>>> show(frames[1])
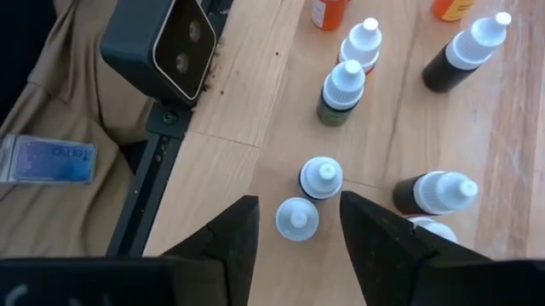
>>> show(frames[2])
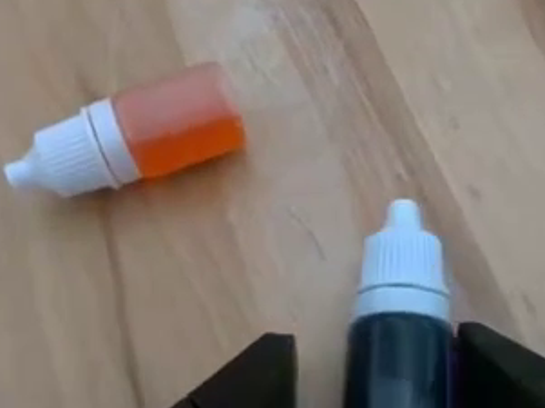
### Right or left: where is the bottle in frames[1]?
right

